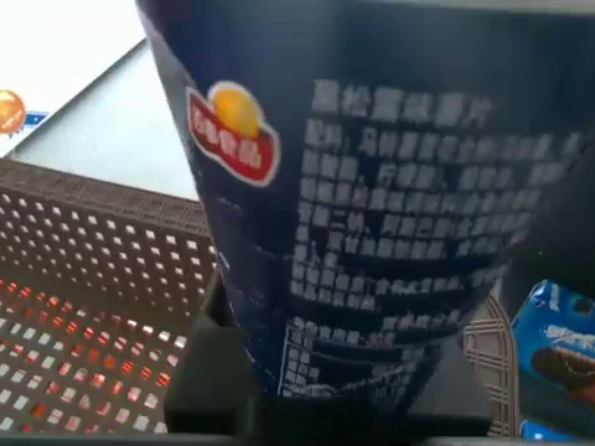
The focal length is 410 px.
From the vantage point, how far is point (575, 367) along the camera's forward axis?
427mm

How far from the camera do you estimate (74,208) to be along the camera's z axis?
0.639 ft

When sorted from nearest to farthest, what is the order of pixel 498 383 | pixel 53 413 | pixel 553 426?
pixel 498 383
pixel 53 413
pixel 553 426

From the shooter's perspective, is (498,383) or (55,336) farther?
(55,336)

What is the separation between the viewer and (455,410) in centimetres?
6.7

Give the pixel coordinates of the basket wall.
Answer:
(22, 223)

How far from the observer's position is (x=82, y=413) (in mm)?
205

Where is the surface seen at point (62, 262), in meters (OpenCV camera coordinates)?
(-0.134, 0.022, 0.226)

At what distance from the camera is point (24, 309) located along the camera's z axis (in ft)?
0.790

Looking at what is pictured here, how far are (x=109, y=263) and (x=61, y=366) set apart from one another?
0.219 ft

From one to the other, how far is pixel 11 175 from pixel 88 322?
0.306 ft

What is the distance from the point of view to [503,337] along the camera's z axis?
157 mm

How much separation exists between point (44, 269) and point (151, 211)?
10.0cm

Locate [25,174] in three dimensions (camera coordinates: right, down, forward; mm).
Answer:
(-143, -26, 207)

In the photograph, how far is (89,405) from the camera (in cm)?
20.8

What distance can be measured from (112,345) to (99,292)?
31 mm

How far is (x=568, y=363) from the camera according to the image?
0.429 meters

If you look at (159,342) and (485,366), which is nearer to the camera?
(485,366)
